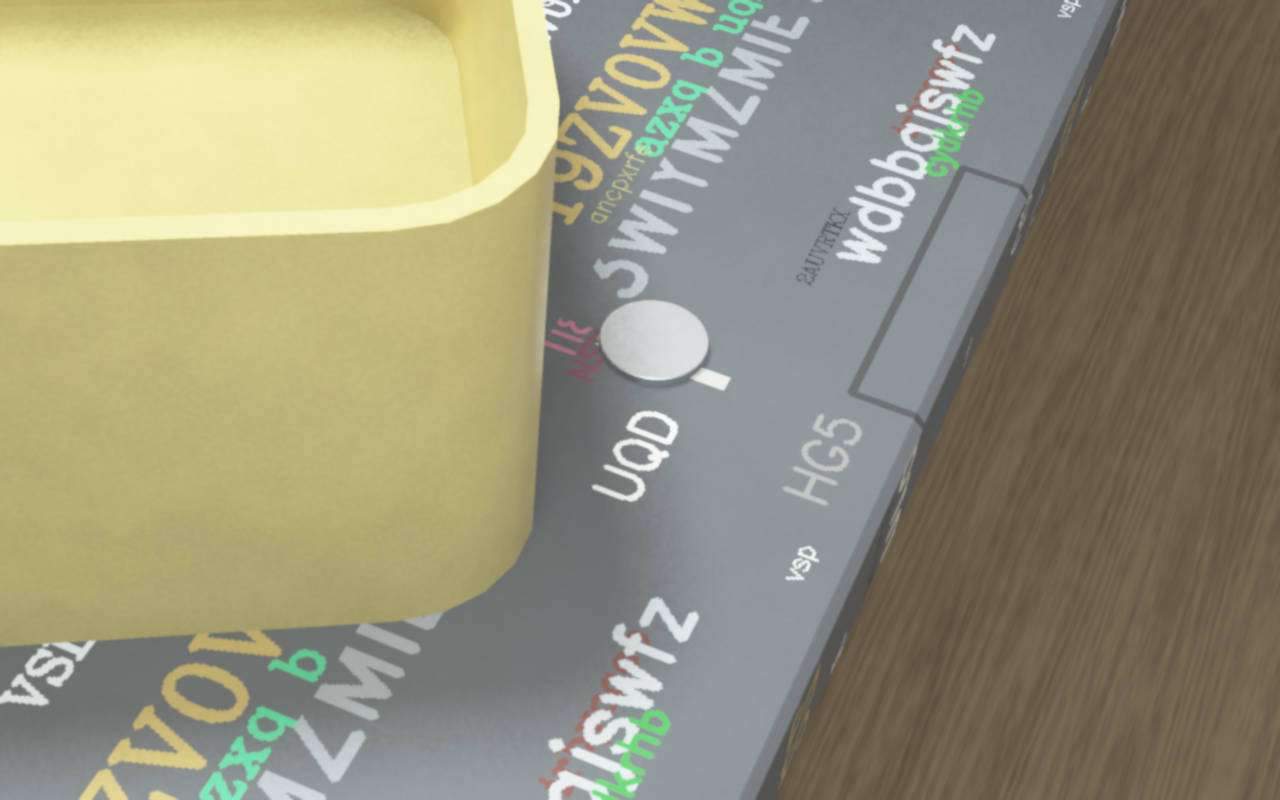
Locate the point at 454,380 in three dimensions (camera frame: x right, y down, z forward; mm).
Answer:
(-26, -3, 300)

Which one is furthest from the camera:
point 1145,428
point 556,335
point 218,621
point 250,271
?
point 1145,428

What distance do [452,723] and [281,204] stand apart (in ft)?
0.383

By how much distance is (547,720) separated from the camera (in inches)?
12.85

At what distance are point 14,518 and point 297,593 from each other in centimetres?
4.5

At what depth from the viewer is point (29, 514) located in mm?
306

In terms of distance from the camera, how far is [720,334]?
38.5cm

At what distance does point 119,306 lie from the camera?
0.278 metres

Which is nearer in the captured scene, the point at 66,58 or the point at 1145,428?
the point at 66,58

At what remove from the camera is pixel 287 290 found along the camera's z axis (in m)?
0.280

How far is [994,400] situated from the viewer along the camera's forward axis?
4.086 ft

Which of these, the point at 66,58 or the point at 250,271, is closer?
the point at 250,271

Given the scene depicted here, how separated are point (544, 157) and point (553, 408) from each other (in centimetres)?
9.0

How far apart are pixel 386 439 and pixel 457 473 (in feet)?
0.050

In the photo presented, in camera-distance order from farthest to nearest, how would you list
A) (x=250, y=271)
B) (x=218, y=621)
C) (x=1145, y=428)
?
(x=1145, y=428), (x=218, y=621), (x=250, y=271)

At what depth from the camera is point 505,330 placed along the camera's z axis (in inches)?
11.84

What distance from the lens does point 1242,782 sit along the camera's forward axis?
1.079 m

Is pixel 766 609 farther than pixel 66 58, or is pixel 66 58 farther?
pixel 66 58

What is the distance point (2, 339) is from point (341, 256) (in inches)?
1.82

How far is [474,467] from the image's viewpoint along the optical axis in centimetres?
31.7

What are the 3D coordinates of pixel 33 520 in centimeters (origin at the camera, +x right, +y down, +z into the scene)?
(-8.7, 1.7, 30.7)

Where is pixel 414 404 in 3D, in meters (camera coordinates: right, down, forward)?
(-0.032, 0.001, 0.301)
